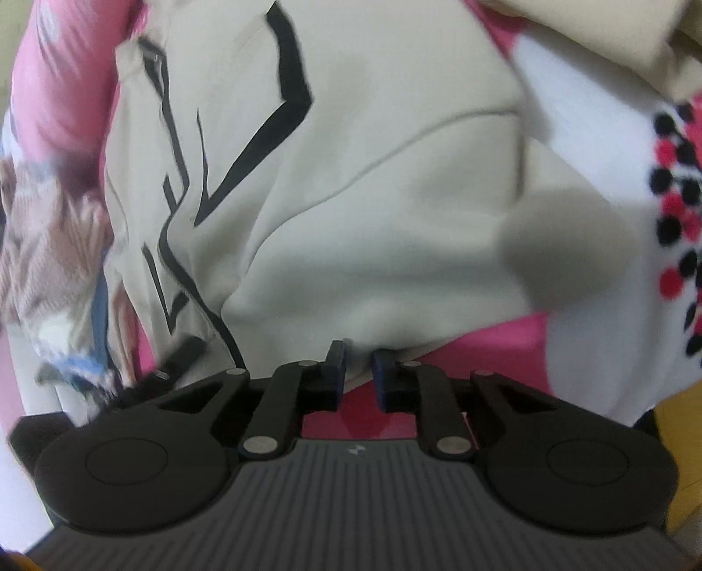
Question: How much more distant than point (x=491, y=237) is point (x=130, y=319) in centimeters?
Answer: Point (x=130, y=319) sits 33.7 cm further back.

Question: Which of these is closer to the viewer: point (x=128, y=309) or point (x=197, y=475)?
Answer: Point (x=197, y=475), it seems.

Question: Of point (x=122, y=492) and point (x=597, y=336), which lies nearer to the camera?
Answer: That would be point (x=122, y=492).

Question: Distance of point (x=491, y=237) relative to point (x=128, y=309) in centimeters?
Answer: That's roughly 52.2 cm.

Question: What distance separates point (x=308, y=227) from the camera in centimeters?
Answer: Somewhere near 13.5 cm.

Question: how far point (x=597, y=336) from point (x=197, y=475)
(Unit: centimeters)
Answer: Somewhere around 13.0 cm.

Question: Not the pixel distance, the real one: how far is point (x=308, y=227) from point (x=130, y=319) in centimeters?
Answer: About 45.9 cm, straight-line.

